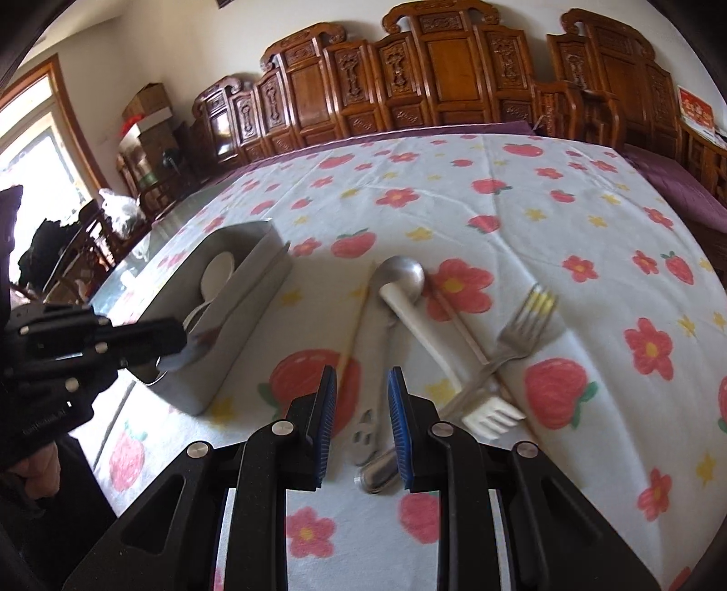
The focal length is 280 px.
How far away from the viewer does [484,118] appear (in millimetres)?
888

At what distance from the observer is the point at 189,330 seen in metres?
0.251

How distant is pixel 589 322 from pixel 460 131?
3.193 ft

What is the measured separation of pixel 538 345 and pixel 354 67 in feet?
4.514

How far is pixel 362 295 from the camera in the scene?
23.9 centimetres

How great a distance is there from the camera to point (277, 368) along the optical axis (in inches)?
8.29

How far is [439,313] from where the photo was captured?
20.5 centimetres

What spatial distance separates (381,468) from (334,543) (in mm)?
54

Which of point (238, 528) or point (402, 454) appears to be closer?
point (238, 528)

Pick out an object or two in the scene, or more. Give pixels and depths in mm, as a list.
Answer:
- large steel ladle-spoon [402,272]: 223 mm

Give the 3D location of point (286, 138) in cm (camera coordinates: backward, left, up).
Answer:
(-127.9, 40.8, 91.0)

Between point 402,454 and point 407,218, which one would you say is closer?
point 402,454

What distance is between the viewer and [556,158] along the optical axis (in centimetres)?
34.1

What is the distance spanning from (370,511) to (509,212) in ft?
0.996

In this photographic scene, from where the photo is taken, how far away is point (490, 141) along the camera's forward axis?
0.439 metres

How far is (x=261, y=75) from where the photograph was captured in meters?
1.099

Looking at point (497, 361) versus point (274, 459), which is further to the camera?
point (497, 361)

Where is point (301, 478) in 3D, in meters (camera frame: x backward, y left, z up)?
(-0.065, 0.017, -0.047)
